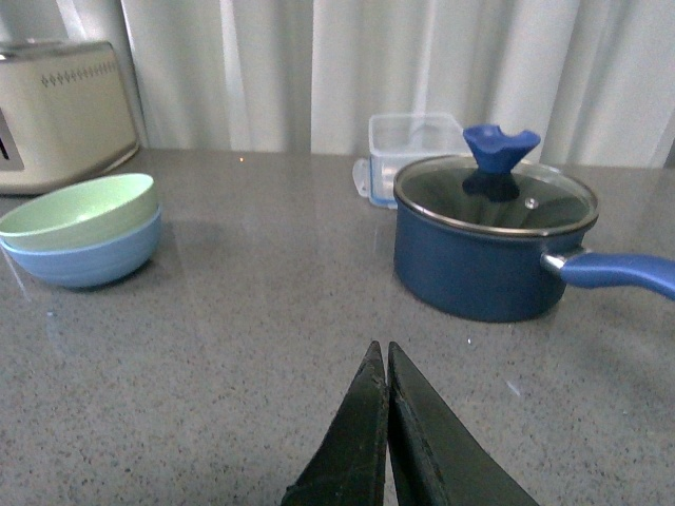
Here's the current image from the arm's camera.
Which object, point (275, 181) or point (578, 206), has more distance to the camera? point (275, 181)
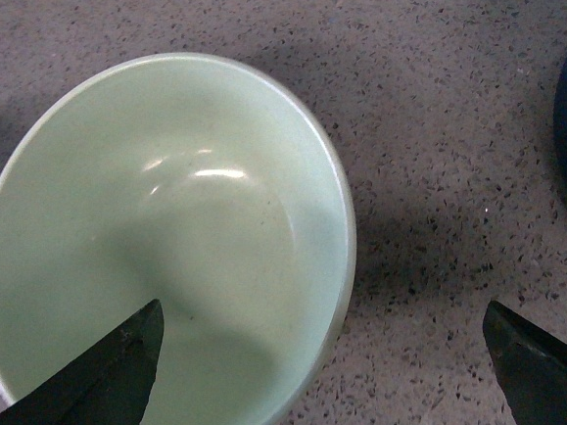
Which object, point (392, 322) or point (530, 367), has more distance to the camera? point (392, 322)
